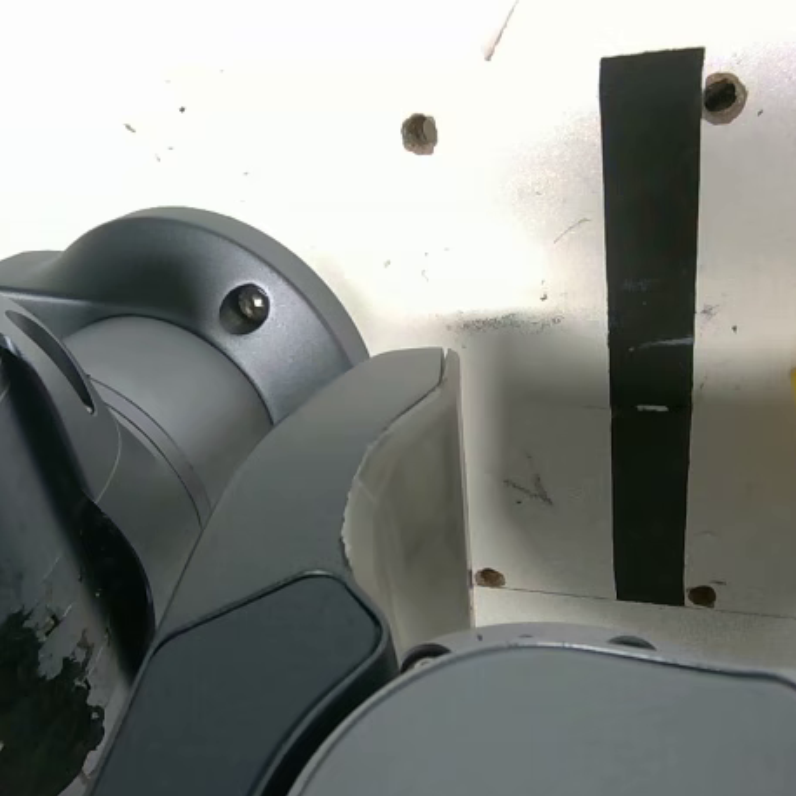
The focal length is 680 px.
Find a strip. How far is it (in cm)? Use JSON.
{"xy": [648, 91], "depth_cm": 13.8}
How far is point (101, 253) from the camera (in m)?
0.174
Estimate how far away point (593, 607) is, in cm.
21.4
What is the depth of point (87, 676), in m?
0.124
